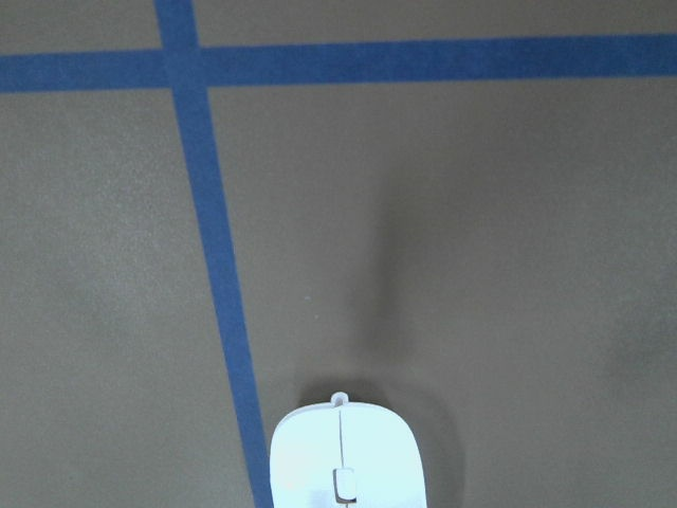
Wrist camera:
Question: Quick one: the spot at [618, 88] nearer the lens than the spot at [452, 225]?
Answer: yes

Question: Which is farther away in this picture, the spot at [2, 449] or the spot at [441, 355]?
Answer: spot at [2, 449]

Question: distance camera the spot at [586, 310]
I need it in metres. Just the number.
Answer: 0.161

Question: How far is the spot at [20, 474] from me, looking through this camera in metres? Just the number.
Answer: 0.226

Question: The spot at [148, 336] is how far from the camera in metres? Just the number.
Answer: 0.180

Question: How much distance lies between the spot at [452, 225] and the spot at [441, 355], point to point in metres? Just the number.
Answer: 0.050

